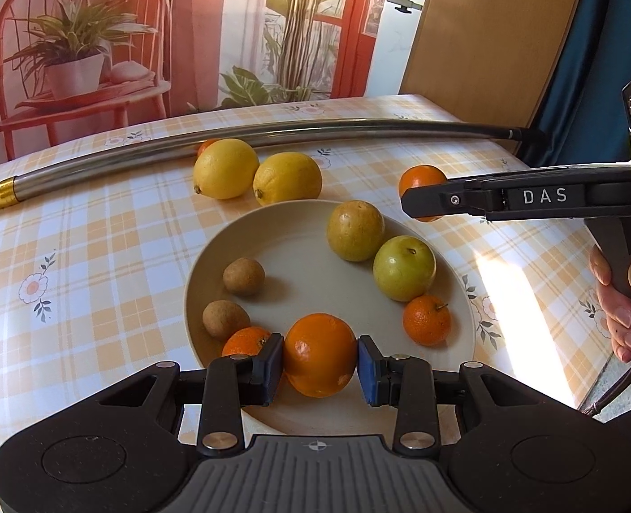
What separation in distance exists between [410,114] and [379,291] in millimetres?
437

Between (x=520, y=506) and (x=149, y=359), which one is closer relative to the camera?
(x=520, y=506)

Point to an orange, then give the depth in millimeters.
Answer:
(319,354), 135 millimeters

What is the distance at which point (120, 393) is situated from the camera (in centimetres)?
7.2

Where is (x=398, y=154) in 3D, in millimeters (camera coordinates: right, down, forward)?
(110, -136, 425)

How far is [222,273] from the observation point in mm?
227

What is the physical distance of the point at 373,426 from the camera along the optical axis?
0.178 m

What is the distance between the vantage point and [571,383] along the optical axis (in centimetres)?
21.8

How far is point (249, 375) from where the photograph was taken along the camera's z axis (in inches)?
4.12

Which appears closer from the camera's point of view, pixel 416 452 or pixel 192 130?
pixel 416 452

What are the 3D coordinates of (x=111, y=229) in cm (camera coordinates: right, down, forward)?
(-18.2, -2.5, 26.0)

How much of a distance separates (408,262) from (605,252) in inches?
5.31

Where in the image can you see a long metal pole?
[246, 135]

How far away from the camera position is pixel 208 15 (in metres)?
0.544

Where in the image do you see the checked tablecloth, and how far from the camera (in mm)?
(78,246), 240 mm

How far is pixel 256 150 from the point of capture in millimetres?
375

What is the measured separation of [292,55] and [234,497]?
2.696 feet

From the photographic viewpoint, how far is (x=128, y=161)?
30.7cm

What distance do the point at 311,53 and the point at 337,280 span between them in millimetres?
666

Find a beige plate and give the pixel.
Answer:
(306, 273)
